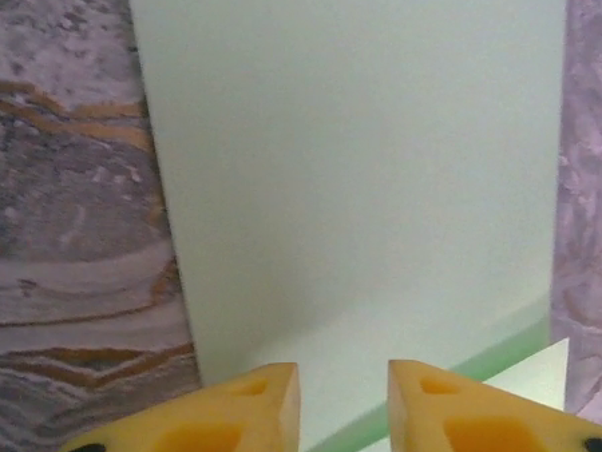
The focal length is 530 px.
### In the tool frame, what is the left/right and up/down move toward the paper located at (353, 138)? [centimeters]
right 0.2 cm, then up 3.6 cm

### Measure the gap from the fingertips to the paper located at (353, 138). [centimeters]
approx 4.7 cm

